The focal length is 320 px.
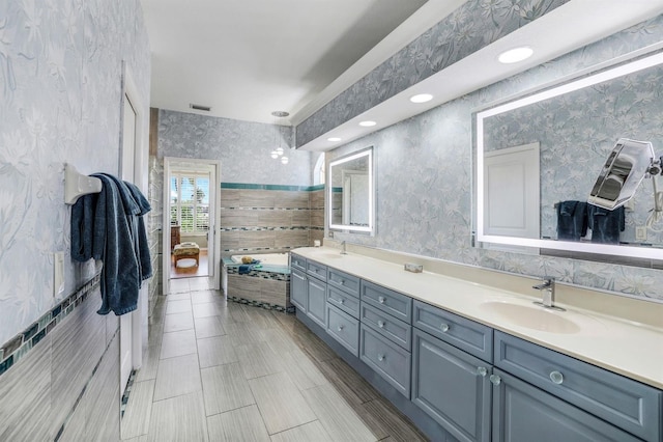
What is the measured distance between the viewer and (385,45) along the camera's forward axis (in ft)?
7.66

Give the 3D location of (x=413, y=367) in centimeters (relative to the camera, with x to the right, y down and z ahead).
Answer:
(50, 89, 194)

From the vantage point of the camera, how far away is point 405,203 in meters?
2.93

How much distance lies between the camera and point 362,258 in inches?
135

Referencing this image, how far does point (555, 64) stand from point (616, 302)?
127cm

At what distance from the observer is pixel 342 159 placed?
4035 millimetres

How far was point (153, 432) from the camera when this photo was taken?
77.1 inches

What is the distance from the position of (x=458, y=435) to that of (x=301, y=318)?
8.01 ft

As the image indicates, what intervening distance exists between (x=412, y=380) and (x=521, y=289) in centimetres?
84

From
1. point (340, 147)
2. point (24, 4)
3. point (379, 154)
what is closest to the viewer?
point (24, 4)

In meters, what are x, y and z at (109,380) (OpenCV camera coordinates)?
(-1.14, 0.82, 1.66)

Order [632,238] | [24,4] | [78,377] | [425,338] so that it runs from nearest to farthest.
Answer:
[24,4] < [78,377] < [632,238] < [425,338]

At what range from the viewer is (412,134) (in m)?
2.84

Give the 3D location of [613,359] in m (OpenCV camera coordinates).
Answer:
(0.97, 0.48, 1.11)

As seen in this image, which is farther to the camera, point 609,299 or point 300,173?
point 300,173

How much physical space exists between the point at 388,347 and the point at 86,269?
1.75 meters

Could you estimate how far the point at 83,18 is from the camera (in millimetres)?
1144

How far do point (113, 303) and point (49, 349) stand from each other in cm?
28

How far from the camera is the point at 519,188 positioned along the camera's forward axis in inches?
78.2

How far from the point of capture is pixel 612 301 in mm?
1510

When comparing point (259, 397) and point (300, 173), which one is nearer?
point (259, 397)

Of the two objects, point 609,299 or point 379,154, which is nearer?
point 609,299

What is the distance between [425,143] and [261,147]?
142 inches
